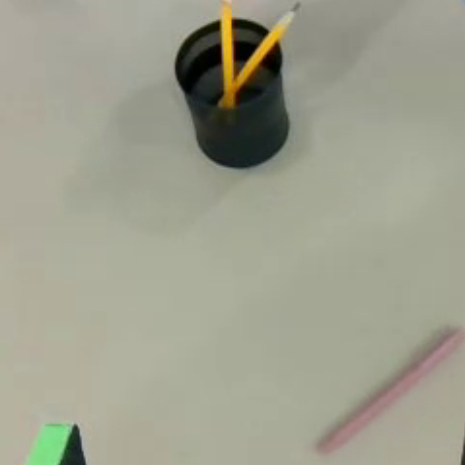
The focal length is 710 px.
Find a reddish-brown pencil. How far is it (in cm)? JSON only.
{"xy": [390, 388], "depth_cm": 51.3}
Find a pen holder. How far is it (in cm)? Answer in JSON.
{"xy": [236, 111], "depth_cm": 51.8}
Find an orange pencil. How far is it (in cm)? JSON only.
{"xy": [224, 24], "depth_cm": 50.4}
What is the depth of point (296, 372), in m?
0.528
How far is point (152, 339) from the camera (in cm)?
54.8
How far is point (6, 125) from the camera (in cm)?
63.5
